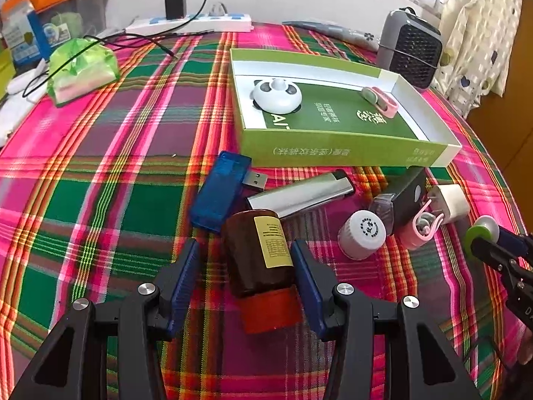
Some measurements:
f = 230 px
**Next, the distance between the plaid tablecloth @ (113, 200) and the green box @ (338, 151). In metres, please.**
0.161

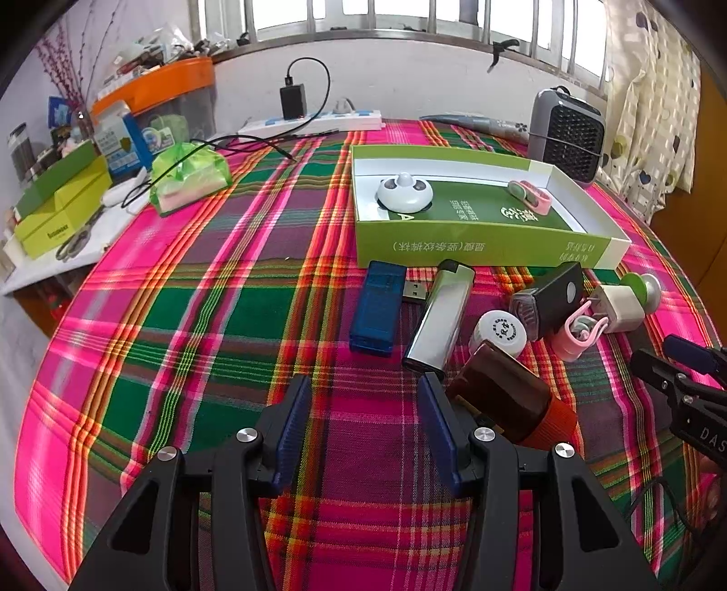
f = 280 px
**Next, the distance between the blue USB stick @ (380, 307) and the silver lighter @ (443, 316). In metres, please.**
0.033

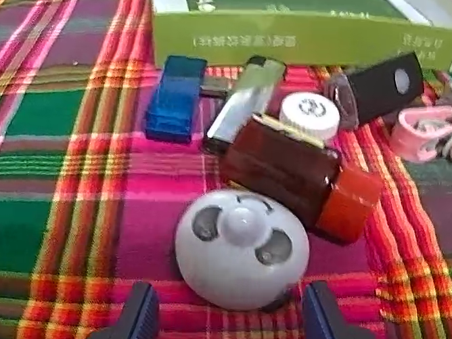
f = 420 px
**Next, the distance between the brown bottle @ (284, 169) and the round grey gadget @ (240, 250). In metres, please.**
0.032

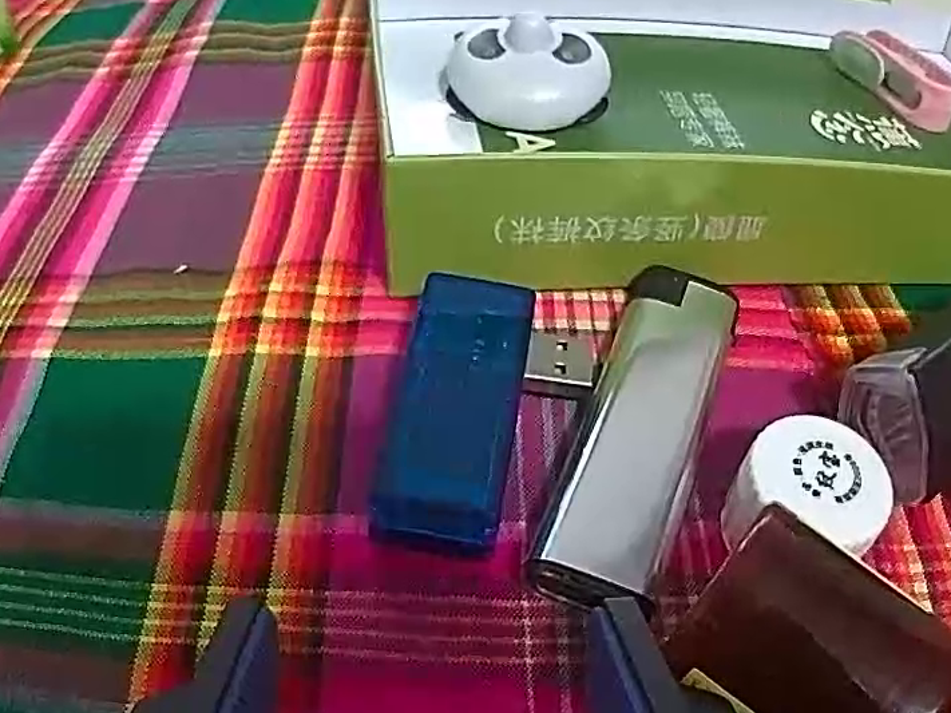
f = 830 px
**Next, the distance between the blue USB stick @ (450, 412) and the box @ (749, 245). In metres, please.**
0.081

